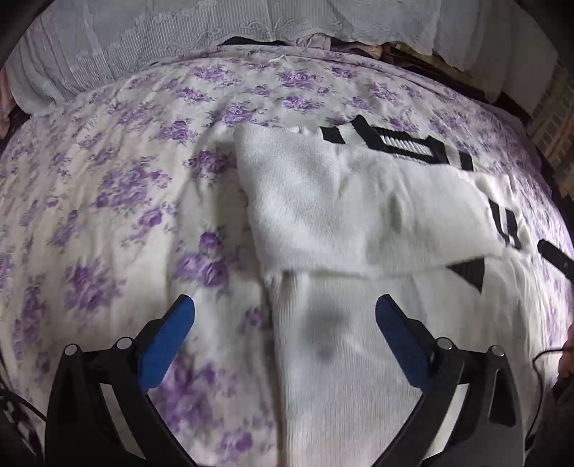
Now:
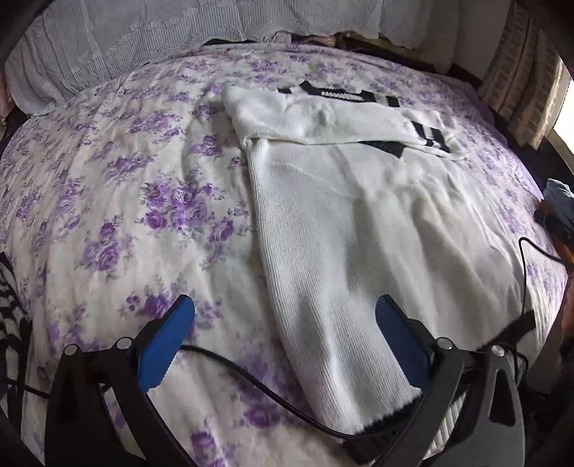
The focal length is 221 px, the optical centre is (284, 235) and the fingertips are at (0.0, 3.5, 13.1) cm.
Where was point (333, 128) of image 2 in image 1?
[409, 239]
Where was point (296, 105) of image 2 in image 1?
[355, 177]
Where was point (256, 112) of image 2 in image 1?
[291, 198]
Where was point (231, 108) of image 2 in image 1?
[249, 177]
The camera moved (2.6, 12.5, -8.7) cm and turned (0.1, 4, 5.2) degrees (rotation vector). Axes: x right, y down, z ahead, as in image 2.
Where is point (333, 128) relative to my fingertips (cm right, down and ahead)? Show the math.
In image 1: (409, 239)
Lens distortion: too large to triangulate
Depth: about 24.2 cm
Right of the camera: about 5.9 cm
Down from the camera: about -13.0 cm
From the fingertips = (right, down, depth) - fingertips = (5.9, -13.0, 24.2) - (0.0, 3.5, 13.1) = (5.9, -16.5, 11.1) cm
If I closed now, would that point be between the fingertips? no
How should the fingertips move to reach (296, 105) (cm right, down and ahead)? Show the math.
In image 1: (355, 177)
Lens distortion: too large to triangulate
Depth: about 26.3 cm
Right of the camera: about 1.7 cm
Down from the camera: about -17.7 cm
From the fingertips = (right, down, depth) - fingertips = (1.7, -17.7, 26.3) - (0.0, 3.5, 13.1) = (1.7, -21.2, 13.2) cm
If I closed now, would that point be between the fingertips? no
